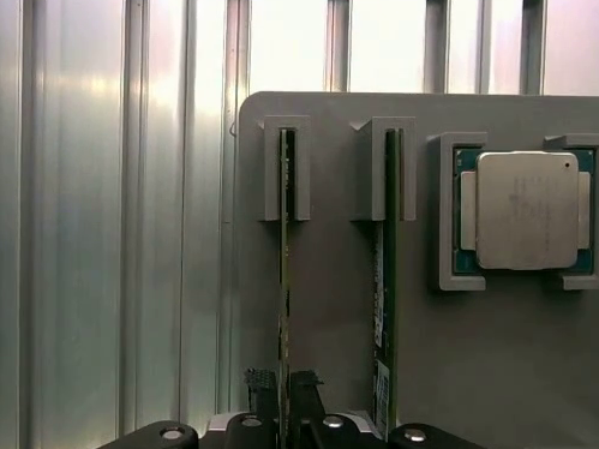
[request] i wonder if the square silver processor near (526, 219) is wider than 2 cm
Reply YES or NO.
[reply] YES
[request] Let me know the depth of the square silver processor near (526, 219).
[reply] Estimated at 171 mm.
